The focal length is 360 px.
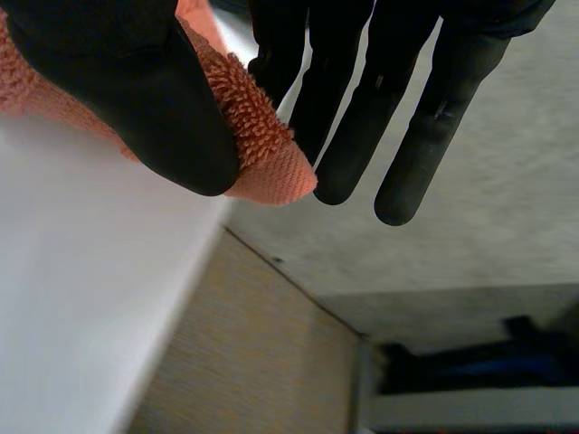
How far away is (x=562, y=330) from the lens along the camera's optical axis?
3.487ft

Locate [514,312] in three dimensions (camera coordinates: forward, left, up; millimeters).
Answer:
(1063, -686, -296)

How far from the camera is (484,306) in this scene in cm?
107.9

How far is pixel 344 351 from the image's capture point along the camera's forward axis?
124.3 centimetres

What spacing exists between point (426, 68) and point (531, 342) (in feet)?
3.03

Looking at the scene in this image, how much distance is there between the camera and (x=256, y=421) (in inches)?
36.52

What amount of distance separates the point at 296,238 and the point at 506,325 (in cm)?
72.3

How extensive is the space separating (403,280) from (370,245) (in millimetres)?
182

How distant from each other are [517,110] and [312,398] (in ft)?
3.08

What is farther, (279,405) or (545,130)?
(279,405)

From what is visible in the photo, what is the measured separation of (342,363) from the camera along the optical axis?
4.020 feet

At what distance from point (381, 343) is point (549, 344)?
54.1 cm

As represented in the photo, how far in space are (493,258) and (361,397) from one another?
24.68 inches

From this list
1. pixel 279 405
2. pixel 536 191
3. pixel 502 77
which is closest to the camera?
pixel 502 77

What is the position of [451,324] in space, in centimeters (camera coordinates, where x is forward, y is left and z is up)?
(118.2, -55.2, -36.8)

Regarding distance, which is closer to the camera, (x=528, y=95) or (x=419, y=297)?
(x=528, y=95)

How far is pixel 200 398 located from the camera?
32.79 inches

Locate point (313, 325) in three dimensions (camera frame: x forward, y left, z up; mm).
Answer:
(1161, -88, -362)

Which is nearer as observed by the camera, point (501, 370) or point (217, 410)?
point (217, 410)

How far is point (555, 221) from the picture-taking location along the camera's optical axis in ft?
2.67

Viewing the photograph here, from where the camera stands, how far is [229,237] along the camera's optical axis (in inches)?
39.32

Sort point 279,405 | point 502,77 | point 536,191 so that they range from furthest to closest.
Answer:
point 279,405 > point 536,191 > point 502,77

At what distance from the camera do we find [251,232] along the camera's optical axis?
3.572 feet
